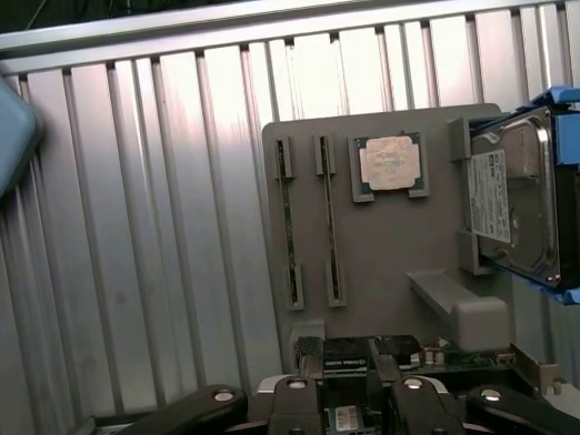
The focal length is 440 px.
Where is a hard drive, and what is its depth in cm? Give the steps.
Location: (527, 215)
Edges: (523, 113), (533, 280)
Size in pixels = sqrt((533 - 523)**2 + (280 - 113)**2) = 167 px
True size ~ 10.0 cm
Depth = focal length * true size / size in pixels = 440 * 10.0 / 167 = 26.3 cm
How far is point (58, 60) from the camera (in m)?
0.385
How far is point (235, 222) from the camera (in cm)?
39.0
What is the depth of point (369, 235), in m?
0.380
